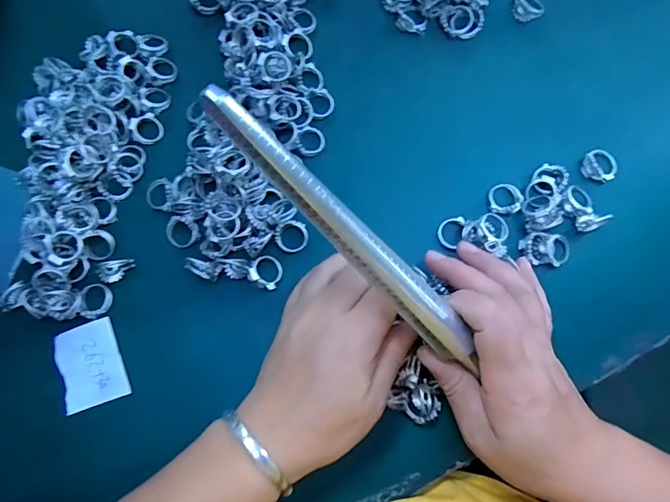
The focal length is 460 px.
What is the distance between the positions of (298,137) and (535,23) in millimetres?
209

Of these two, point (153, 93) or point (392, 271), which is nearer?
point (392, 271)

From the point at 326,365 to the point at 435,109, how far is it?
21.2 centimetres

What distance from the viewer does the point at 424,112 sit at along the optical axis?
1.138ft

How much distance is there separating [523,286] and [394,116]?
158 millimetres

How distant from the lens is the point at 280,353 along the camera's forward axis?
0.264m

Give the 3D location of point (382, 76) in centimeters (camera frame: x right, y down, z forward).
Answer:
(3.6, -13.2, 35.2)

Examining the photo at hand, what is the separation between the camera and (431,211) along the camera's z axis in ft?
1.075

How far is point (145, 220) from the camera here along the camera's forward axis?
1.061 feet

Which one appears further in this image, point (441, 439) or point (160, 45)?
point (160, 45)

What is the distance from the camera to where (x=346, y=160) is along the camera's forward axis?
0.336 metres

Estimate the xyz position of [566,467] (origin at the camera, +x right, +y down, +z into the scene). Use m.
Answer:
(0.121, 0.113, 0.243)

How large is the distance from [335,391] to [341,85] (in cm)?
22.2

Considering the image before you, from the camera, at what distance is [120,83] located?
0.325 metres

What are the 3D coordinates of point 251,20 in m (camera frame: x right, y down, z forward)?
(-0.059, -0.162, 0.326)

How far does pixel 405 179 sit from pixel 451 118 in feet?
0.198

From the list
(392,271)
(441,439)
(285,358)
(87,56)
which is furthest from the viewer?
(87,56)

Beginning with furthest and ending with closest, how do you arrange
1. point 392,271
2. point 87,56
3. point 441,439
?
1. point 87,56
2. point 441,439
3. point 392,271

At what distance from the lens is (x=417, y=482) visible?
288mm

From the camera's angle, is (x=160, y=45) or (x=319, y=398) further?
(x=160, y=45)

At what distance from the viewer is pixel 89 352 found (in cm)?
30.4

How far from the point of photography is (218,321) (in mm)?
309

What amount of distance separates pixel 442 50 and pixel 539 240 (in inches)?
6.41
